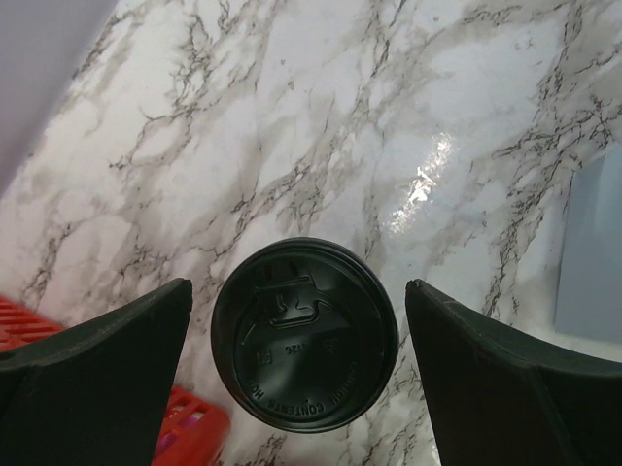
Operator: Looking at this photo, what's the depth of the takeout coffee seen at x=304, y=333? Reply in plain English.
Robot: The takeout coffee seen at x=304, y=333 sits about 17.1 cm away.
Operator: Looking at this photo, what's the depth of the surface at x=88, y=181? Reply in plain English.
Robot: The surface at x=88, y=181 sits about 33.1 cm away.
Operator: Looking at this photo, what's the depth of the surface at x=395, y=129? Reply in plain English.
Robot: The surface at x=395, y=129 sits about 28.5 cm away.
Operator: Looking at this photo, what's the depth of the surface at x=304, y=441? Reply in plain English.
Robot: The surface at x=304, y=441 sits about 28.3 cm away.
Operator: Looking at this photo, what's the depth of the surface at x=551, y=103? Reply in plain English.
Robot: The surface at x=551, y=103 sits about 26.6 cm away.
